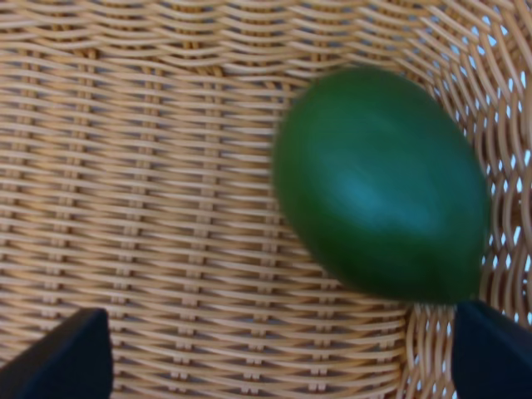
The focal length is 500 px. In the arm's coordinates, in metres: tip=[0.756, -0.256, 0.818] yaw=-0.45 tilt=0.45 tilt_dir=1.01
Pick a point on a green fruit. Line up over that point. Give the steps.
Green fruit: at (382, 187)
Going straight down, the gripper lands at: (267, 296)
Gap right in the image: about 0.029 m
Gap up in the image: about 0.036 m
Image right, in the arm's axes = (cos(yaw), sin(yaw)) = (cos(-0.45), sin(-0.45)) = (0.900, -0.435)
Image up, in the arm's axes = (-sin(yaw), cos(yaw)) = (0.435, 0.900)
Move = gap right * image right + gap up * image up = 0.029 * (0.900, -0.435) + 0.036 * (0.435, 0.900) = (0.042, 0.020) m
New position = tip + move = (0.756, -0.256) + (0.042, 0.020) = (0.798, -0.236) m
Distance to move = sqrt(0.042^2 + 0.020^2) = 0.047 m
Lined up already (within 0.02 m)? 0.047 >= 0.02, so no
